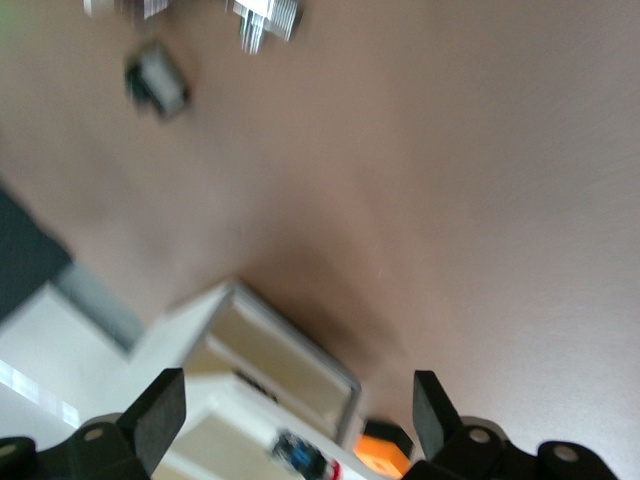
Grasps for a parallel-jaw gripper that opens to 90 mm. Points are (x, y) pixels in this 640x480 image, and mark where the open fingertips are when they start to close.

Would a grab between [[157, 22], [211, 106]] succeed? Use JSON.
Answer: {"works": false, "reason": "misses"}

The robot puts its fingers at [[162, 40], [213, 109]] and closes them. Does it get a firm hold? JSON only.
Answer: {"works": false, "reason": "misses"}

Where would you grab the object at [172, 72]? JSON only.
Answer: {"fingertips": [[135, 47], [176, 111]]}

